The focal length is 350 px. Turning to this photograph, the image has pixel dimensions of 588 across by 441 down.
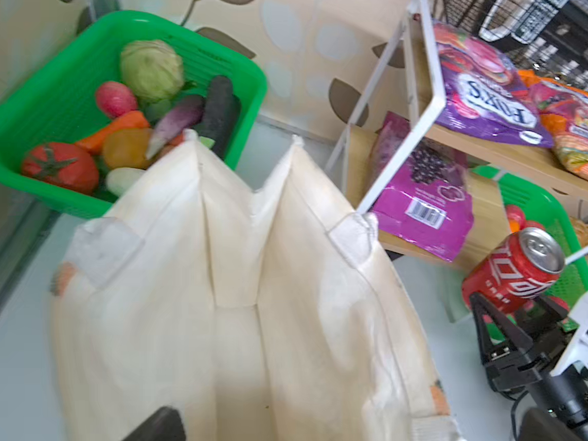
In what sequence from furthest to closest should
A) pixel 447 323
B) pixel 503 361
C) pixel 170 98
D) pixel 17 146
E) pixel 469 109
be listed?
pixel 170 98 > pixel 447 323 > pixel 17 146 > pixel 503 361 > pixel 469 109

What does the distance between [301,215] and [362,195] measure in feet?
0.535

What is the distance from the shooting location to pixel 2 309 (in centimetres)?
45.4

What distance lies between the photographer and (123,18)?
0.621 meters

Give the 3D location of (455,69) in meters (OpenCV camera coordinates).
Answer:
(0.149, -0.130, 0.298)

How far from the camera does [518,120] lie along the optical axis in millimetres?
302

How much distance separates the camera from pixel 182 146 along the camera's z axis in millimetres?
289

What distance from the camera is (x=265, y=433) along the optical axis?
0.424 metres

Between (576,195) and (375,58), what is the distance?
1.411 feet

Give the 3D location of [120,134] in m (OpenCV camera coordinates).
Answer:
(-0.240, -0.113, 0.545)

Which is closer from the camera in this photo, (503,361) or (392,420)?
(392,420)

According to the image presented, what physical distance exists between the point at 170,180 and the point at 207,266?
0.526 ft

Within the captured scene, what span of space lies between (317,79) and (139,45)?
0.298 metres

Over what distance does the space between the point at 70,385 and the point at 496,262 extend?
381 mm

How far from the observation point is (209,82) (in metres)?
0.681

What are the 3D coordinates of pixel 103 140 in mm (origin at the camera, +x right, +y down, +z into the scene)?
(-265, -106, 554)

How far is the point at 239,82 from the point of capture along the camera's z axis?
66.1cm

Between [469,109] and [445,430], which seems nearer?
[445,430]

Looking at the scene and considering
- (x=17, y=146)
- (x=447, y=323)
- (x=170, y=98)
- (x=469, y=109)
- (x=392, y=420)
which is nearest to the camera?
(x=392, y=420)

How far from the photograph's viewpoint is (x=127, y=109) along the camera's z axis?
0.596m

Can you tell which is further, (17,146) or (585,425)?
(17,146)

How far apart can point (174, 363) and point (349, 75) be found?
21.44 inches

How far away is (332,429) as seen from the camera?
1.129ft
